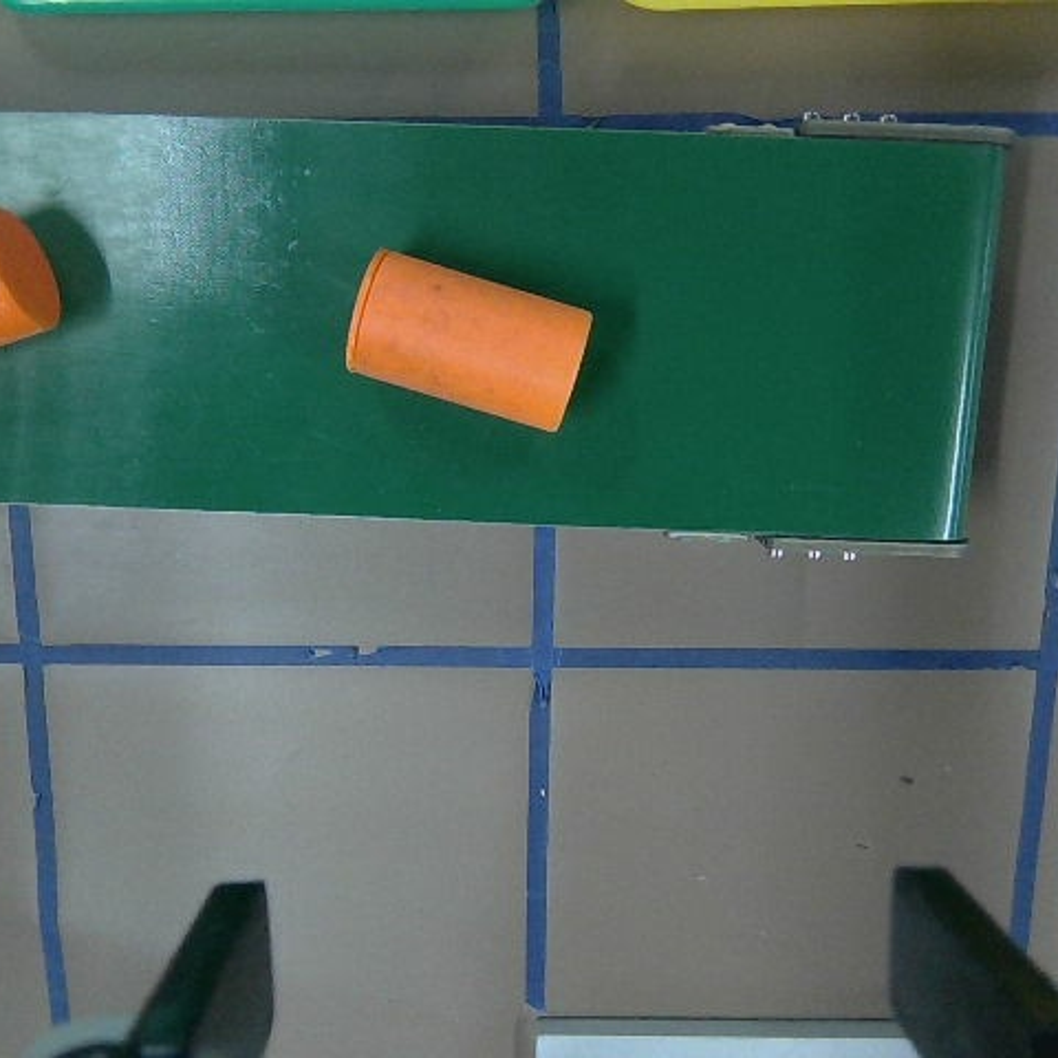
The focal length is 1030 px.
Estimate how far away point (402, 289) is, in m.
0.363
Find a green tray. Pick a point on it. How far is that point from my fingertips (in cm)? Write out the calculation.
Where the fingertips would meet: pixel (573, 898), depth ≈ 16.0 cm
Green tray: pixel (785, 287), depth ≈ 38.7 cm
Forward = object depth − fingertip depth = 38.7 − 16.0 = 22.7 cm
Right of the fingertips ≈ 9.7 cm
Down from the fingertips ≈ -14.9 cm
Straight-line distance = √(forward² + right² + down²) = √(22.7² + 9.7² + (-14.9)²) = 28.8 cm
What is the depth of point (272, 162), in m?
0.385
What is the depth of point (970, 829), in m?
0.498
